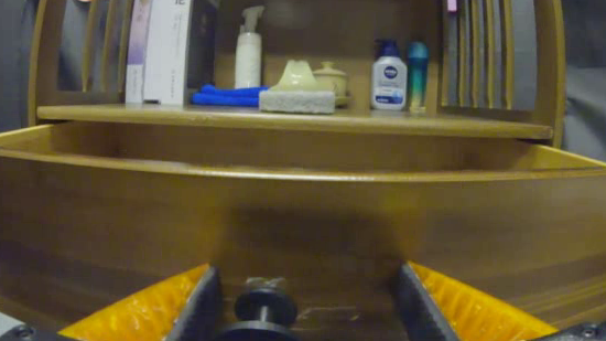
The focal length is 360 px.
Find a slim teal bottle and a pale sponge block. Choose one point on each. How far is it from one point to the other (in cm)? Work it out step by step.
Slim teal bottle: pixel (418, 59), depth: about 60.7 cm
Pale sponge block: pixel (276, 100), depth: about 32.5 cm
Gap in the image plane: about 25.2 cm
Depth gap = 60.7 - 32.5 = 28.2 cm
Straight-line distance = sqrt(gap in the image plane^2 + depth gap^2) = sqrt(25.2^2 + 28.2^2) = 37.8 cm
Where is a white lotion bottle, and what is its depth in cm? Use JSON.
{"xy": [251, 42], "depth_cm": 57.7}
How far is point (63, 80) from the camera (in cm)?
93.3
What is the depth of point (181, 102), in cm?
47.3
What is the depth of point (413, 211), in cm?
14.4
